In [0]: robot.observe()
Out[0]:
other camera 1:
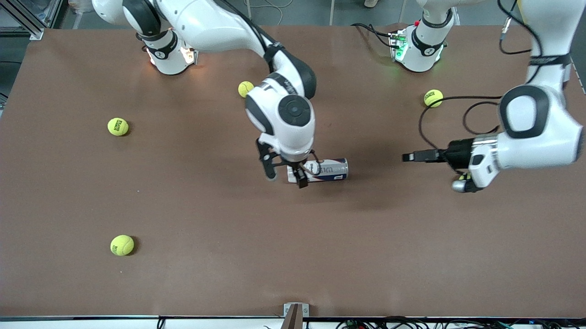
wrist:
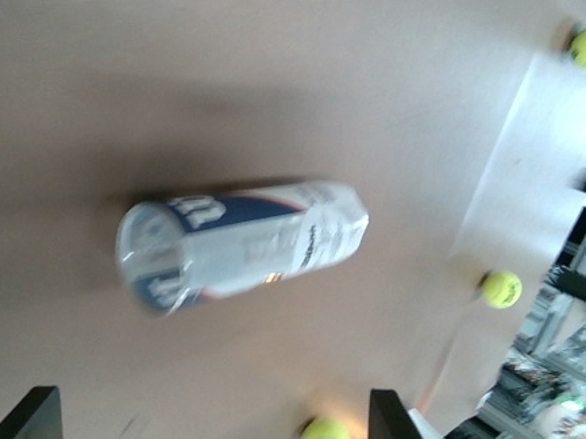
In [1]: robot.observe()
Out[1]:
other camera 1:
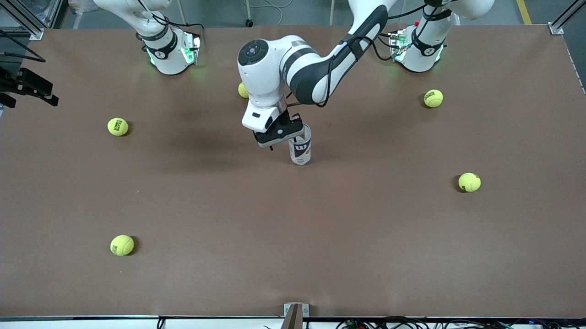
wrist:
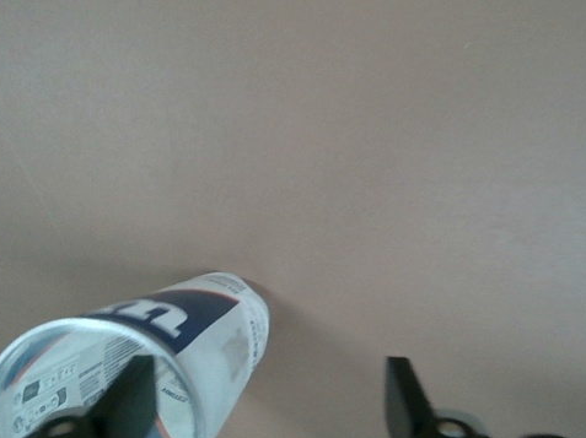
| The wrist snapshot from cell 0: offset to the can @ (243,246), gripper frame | right by 0.8 cm, up by 2.8 cm and forward by 19.2 cm |
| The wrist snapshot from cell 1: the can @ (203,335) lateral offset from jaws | left by 3.2 cm |
